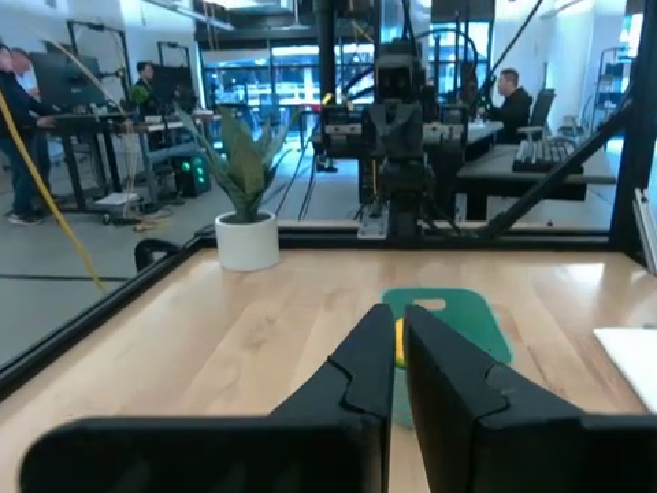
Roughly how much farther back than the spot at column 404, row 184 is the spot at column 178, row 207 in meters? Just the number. 3.65
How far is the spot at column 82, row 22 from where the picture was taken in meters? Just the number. 4.48
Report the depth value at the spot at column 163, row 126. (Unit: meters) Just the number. 4.36
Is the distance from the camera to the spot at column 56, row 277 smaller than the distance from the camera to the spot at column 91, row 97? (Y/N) Y.
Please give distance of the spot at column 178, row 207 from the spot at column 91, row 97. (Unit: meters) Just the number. 1.16
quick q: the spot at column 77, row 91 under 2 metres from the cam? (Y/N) N.
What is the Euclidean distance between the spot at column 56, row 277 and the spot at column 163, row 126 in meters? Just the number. 1.94
